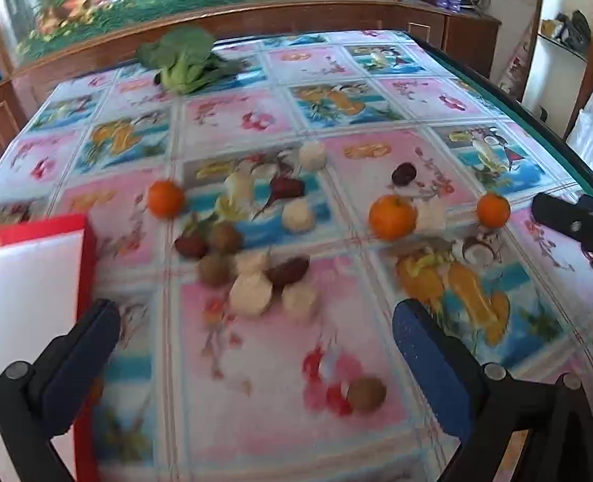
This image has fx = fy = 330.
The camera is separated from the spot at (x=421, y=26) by 116.9 centimetres.
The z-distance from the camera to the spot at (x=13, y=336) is 16.8 centimetres.
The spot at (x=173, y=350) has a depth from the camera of 18.6 centimetres.
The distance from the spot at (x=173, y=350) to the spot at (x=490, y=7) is 192.9 centimetres.
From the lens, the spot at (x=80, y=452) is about 11.7 centimetres away.
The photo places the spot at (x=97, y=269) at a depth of 22.4 centimetres.
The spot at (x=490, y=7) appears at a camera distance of 113.4 centimetres.
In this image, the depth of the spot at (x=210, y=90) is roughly 42.3 centimetres.
